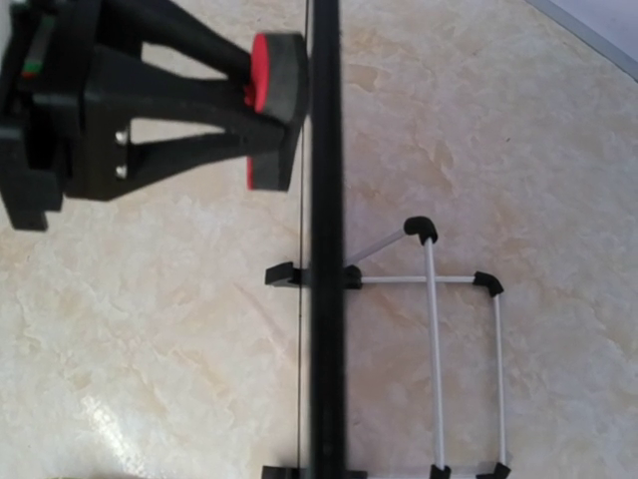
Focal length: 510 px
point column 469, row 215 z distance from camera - 0.41 m
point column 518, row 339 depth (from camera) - 0.37 m
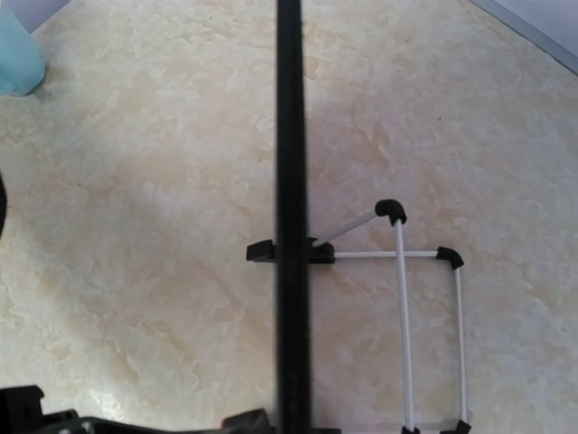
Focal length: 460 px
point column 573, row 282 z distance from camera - 0.36 m
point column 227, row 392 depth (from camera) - 0.37 m
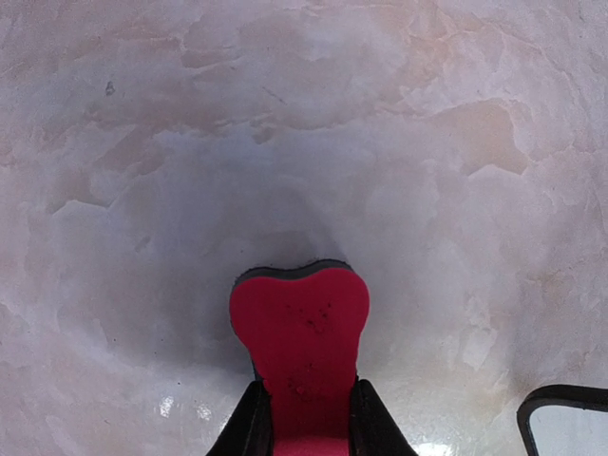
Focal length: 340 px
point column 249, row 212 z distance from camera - 0.10 m
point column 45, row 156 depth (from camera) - 0.10 m
